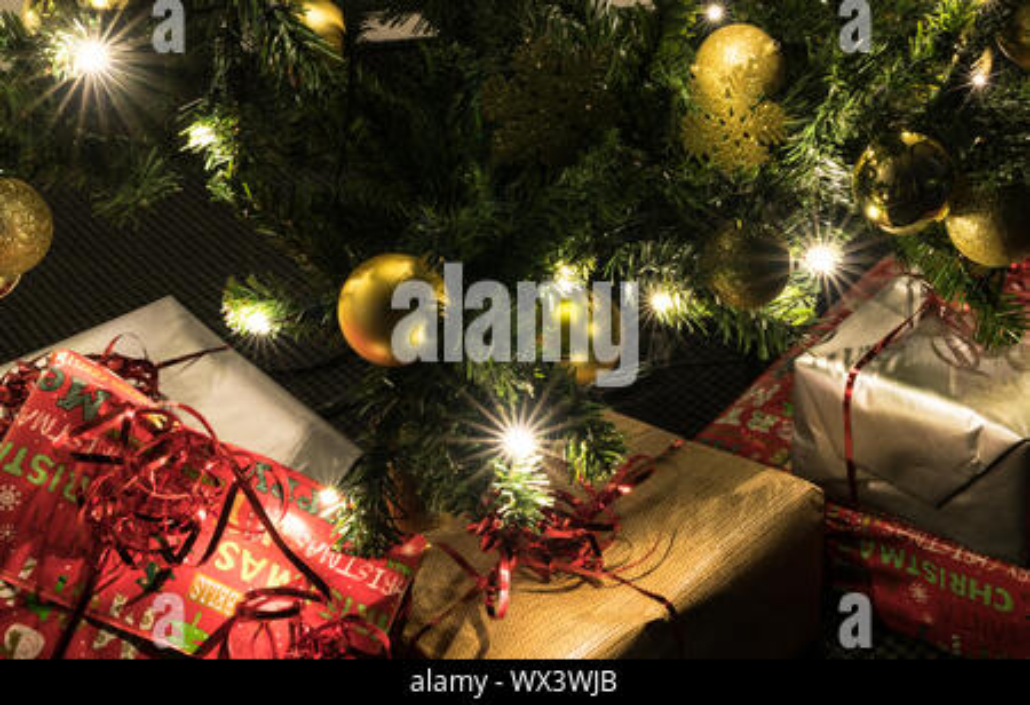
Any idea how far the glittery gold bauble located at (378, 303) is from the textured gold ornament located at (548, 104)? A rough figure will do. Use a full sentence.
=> The glittery gold bauble located at (378, 303) and the textured gold ornament located at (548, 104) sit about 17 cm from each other.
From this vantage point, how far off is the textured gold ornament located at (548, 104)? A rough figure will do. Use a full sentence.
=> The estimated depth of the textured gold ornament located at (548, 104) from the camera is 82 cm.
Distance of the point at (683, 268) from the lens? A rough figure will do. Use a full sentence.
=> The camera sees the point at (683, 268) at a depth of 85 cm.
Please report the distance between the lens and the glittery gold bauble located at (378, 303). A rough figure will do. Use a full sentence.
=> The distance from the camera to the glittery gold bauble located at (378, 303) is 75 cm.
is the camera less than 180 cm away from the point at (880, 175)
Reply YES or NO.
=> YES
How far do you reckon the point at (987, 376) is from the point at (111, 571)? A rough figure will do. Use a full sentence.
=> The actual distance between the point at (987, 376) and the point at (111, 571) is close to 64 cm.
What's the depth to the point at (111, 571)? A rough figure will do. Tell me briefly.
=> The camera depth at the point at (111, 571) is 86 cm.
